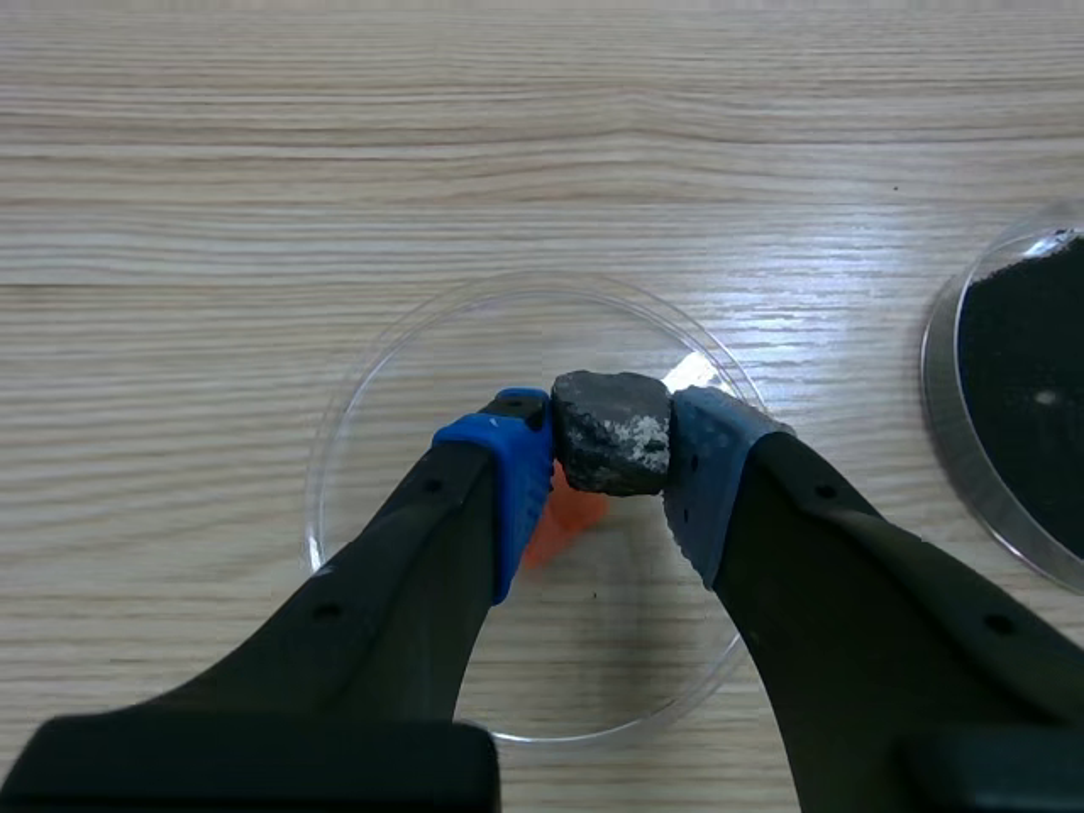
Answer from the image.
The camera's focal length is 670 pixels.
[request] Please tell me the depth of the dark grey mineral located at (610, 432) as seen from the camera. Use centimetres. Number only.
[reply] 12.6
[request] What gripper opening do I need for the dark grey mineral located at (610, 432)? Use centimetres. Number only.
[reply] 2.3
